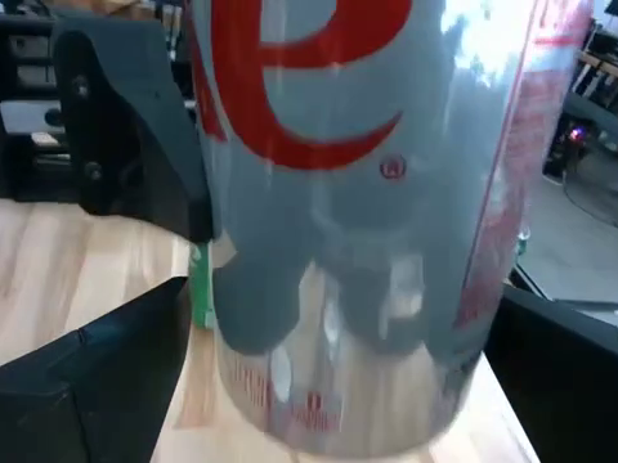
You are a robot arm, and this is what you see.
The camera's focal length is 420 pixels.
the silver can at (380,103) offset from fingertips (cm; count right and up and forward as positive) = [+0.1, +5.1, -3.4]
